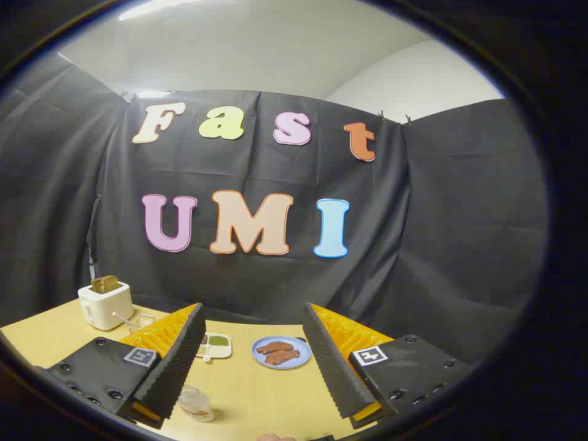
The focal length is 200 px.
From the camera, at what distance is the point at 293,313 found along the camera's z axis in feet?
2.736

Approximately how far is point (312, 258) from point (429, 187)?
707mm

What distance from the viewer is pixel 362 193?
92.6 centimetres

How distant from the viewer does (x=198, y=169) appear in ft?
2.704

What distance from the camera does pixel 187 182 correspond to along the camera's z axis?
0.815 m

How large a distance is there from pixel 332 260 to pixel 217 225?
1.760ft

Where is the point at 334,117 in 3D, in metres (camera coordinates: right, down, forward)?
(0.241, -0.632, 0.945)

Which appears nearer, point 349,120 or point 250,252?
point 250,252

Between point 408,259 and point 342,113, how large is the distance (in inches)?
37.09

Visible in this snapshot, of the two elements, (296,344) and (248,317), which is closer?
(296,344)

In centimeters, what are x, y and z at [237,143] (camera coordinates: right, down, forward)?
(-25.2, -42.3, 85.6)

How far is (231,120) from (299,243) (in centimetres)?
76.2

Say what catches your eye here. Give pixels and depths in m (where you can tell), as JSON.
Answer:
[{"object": "bottle", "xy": [195, 404]}, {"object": "matching square tag", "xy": [370, 355], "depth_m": 0.063}, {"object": "pale yellow wooden table", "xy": [262, 392]}]

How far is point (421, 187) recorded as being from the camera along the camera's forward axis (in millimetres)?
868

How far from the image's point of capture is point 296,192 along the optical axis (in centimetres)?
87.8

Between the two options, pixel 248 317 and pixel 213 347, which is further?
pixel 248 317

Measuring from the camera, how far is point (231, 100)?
34.79 inches

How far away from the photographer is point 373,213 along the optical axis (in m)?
0.911
